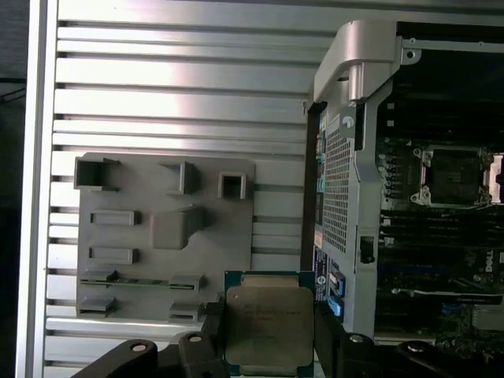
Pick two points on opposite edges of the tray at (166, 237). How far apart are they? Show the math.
Physical span ≈ 21.6 cm
Edge pixels: (79, 234), (251, 241)
Span in the image = √((251 − 79)² + (241 − 234)²) = 172 px
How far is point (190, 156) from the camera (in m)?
0.40
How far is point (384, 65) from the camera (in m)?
0.23
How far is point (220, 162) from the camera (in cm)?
39.2
